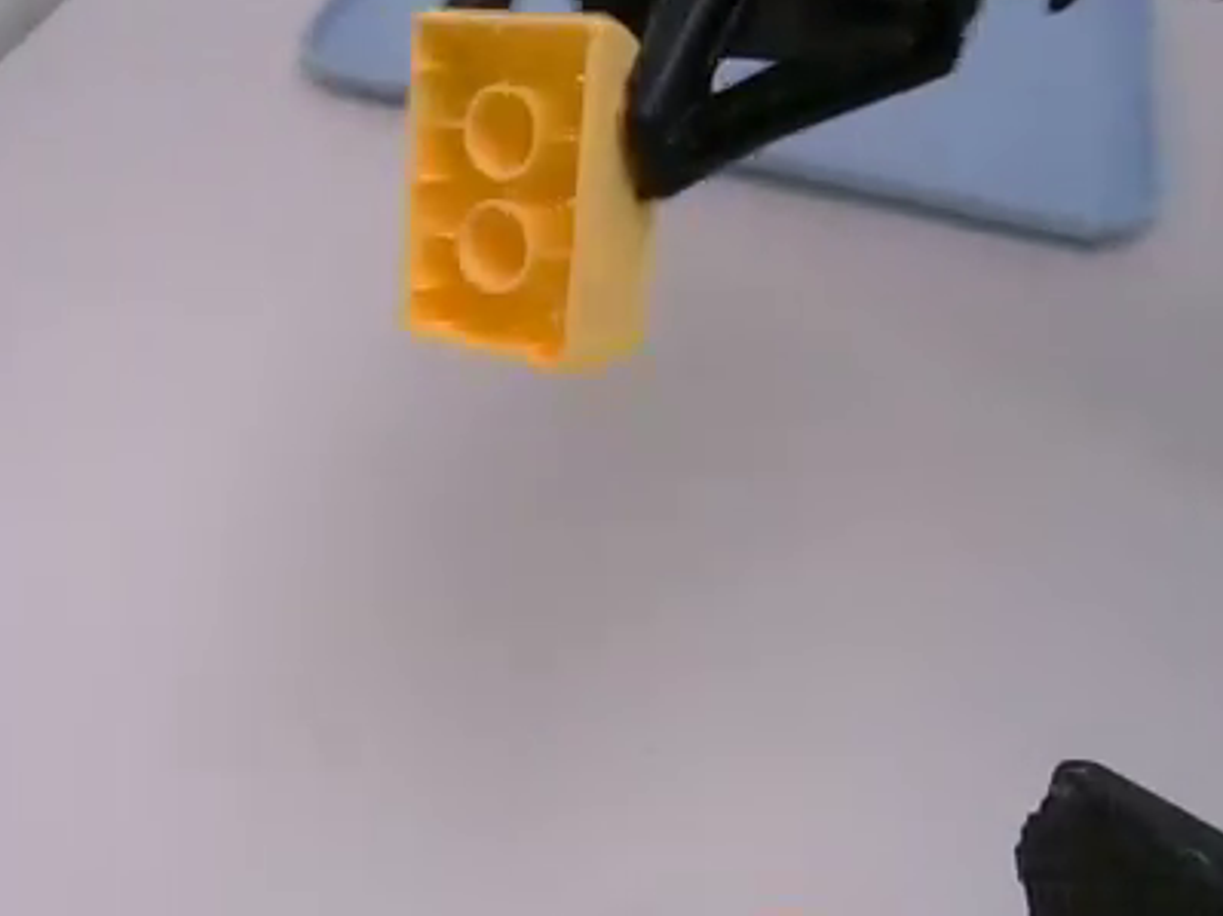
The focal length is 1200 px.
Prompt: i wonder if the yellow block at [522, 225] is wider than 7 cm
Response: no

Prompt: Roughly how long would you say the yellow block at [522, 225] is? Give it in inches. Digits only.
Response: 1.8

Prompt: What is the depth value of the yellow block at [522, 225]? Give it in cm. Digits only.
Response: 15.6

